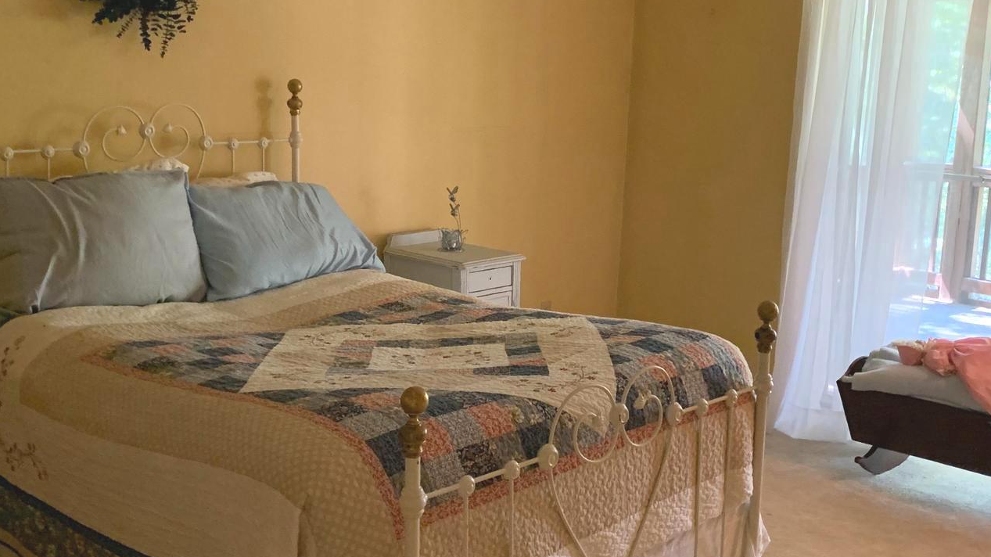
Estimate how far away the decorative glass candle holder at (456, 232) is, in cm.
491.2
